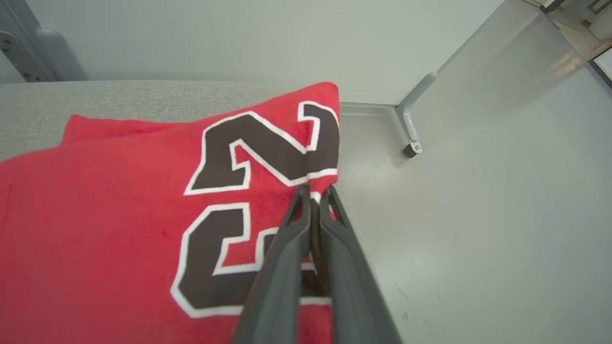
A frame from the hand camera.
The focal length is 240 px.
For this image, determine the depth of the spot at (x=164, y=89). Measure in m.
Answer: approx. 0.266 m
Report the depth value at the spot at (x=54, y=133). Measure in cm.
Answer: approx. 20.9 cm
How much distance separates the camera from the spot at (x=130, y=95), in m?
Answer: approx. 0.258 m
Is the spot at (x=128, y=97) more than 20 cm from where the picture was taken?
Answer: yes
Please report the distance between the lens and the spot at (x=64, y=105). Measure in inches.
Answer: approx. 8.9 in
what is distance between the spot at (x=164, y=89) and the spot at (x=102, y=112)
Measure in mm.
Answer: approx. 66 mm
